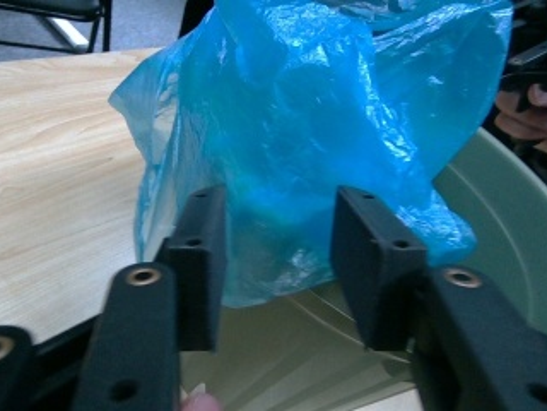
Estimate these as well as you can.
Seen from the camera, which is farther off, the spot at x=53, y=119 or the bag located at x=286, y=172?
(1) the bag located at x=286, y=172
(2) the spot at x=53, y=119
(2)
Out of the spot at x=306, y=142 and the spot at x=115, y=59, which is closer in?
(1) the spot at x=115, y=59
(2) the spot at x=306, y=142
(2)
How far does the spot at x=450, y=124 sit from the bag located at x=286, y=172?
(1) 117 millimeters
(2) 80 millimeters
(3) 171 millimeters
(2)
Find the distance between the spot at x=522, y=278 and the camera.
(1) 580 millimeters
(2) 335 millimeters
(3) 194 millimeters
(3)
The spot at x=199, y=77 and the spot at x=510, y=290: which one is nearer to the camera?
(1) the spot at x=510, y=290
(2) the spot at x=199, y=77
(2)
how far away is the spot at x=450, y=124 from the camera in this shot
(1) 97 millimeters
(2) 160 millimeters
(2)
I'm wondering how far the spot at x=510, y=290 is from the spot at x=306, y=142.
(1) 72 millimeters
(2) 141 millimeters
(2)
